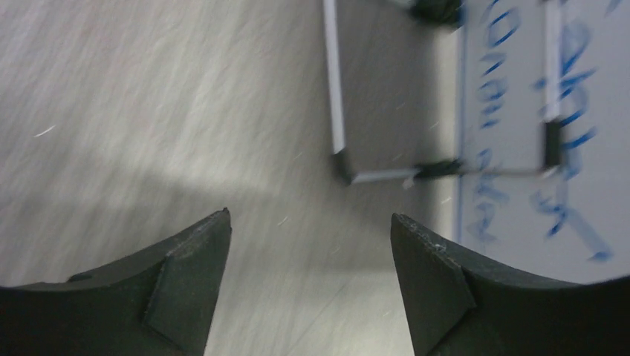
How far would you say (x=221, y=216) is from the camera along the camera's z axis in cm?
13.6

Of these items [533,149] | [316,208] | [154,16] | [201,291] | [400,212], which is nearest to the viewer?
[201,291]

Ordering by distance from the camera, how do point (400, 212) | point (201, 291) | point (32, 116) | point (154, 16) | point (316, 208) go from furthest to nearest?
point (400, 212), point (316, 208), point (154, 16), point (32, 116), point (201, 291)

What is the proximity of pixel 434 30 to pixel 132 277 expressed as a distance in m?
0.318

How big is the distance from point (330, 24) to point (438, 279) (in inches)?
7.82

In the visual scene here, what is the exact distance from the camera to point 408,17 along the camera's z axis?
279 millimetres

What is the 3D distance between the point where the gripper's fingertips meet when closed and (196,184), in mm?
73

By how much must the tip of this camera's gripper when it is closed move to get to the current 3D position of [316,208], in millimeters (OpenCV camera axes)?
(4, 2, 79)

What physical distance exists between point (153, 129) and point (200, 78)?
39 millimetres

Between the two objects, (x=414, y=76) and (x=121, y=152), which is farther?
(x=414, y=76)

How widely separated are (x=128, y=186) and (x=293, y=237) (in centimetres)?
10.5

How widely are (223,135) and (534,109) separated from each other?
18.2 cm

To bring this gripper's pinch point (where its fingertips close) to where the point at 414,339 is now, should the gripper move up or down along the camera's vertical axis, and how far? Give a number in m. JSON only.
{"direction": "down", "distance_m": 0.040}

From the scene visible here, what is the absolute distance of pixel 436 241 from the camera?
0.341 feet

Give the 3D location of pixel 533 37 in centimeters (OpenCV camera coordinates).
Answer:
(13.0, -8.5, 18.8)

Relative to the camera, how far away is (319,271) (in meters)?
0.233

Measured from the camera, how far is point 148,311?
0.076 meters

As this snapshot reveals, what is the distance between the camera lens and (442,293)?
0.089 m

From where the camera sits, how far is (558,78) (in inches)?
6.84

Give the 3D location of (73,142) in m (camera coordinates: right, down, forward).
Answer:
(-0.111, -0.017, 0.147)

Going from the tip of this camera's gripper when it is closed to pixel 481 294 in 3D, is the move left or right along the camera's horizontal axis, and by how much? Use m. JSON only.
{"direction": "right", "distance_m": 0.038}

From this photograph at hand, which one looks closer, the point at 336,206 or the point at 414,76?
the point at 336,206

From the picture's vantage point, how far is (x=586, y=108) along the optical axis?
0.161m

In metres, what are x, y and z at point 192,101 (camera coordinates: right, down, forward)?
(-0.068, -0.044, 0.177)

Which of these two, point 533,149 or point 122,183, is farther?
point 533,149

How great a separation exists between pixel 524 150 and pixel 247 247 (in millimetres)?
178

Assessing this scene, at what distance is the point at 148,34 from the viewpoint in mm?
163
